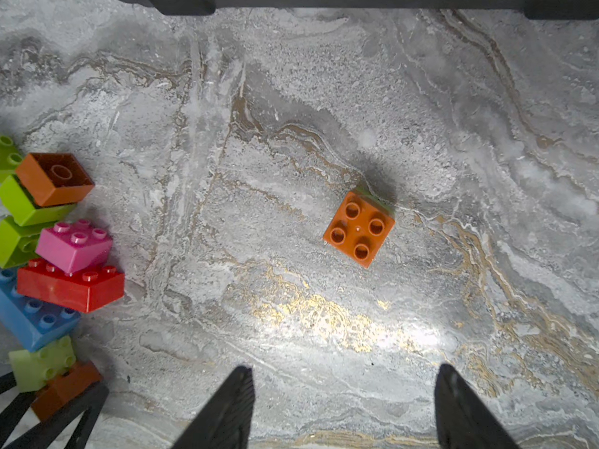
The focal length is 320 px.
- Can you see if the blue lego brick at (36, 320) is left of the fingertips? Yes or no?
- yes
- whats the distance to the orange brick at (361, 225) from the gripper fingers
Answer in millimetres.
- 98 millimetres away.
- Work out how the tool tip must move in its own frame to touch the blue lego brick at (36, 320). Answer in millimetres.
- You'd move 234 millimetres to the left, 94 millimetres down and 114 millimetres forward.
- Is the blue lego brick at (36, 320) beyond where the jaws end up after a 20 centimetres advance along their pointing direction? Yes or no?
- no
